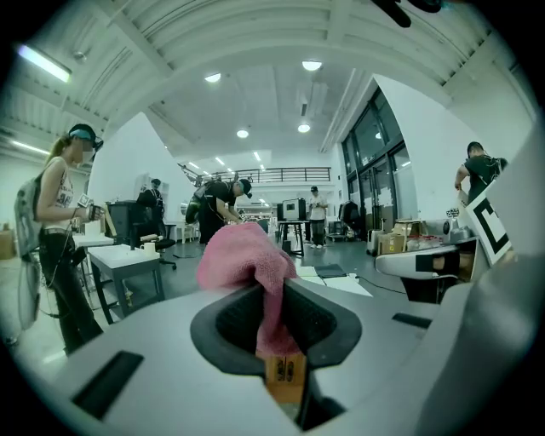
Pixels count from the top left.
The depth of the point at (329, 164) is 269.5 inches.
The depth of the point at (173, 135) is 215.7 inches.
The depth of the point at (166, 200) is 128.4 inches.
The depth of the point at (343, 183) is 223.1 inches.
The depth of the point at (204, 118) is 194.6 inches.
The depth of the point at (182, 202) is 162.4 inches.
